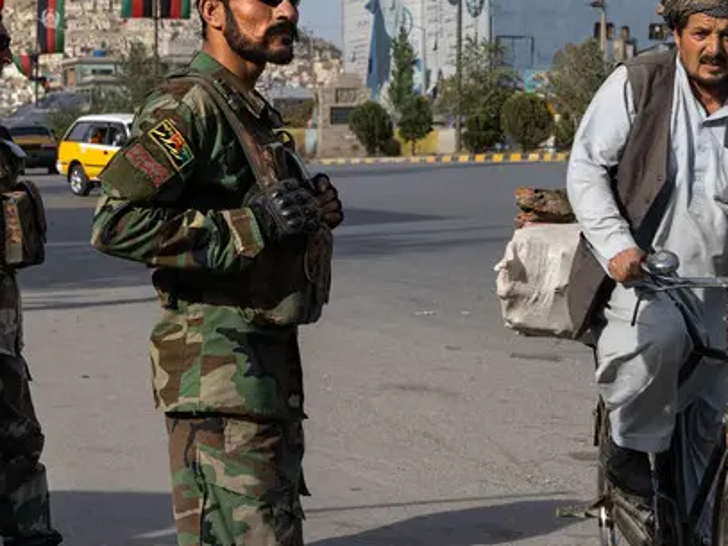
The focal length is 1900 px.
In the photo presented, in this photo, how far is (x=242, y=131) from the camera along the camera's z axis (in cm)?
375

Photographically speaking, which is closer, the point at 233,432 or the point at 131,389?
the point at 233,432

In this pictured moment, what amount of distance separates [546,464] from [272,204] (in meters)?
4.20

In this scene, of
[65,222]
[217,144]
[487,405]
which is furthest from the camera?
[65,222]

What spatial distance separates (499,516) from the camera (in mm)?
6711

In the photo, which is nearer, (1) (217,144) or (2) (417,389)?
(1) (217,144)

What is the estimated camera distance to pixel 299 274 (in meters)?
3.77

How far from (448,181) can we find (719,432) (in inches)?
1287

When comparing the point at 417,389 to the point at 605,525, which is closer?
the point at 605,525

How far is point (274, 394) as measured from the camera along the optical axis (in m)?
3.80

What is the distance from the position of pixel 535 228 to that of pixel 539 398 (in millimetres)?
3836

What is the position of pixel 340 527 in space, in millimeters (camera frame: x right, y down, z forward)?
(-80, 874, 6535)

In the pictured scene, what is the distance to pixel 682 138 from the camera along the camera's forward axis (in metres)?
4.91

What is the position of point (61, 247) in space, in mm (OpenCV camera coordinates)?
(-3283, -272, 20543)

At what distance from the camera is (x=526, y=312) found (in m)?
5.44

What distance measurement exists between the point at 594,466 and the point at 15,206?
125 inches

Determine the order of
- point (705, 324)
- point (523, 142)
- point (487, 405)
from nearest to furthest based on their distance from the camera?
point (705, 324) → point (487, 405) → point (523, 142)

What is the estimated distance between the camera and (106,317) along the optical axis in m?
13.2

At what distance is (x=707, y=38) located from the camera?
16.1 feet

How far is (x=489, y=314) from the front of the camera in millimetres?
13251

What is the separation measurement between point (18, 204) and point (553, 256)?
1.51m

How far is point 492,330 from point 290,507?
8.55 m

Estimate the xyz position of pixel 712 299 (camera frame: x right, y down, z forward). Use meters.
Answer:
(0.91, 0.07, 4.95)
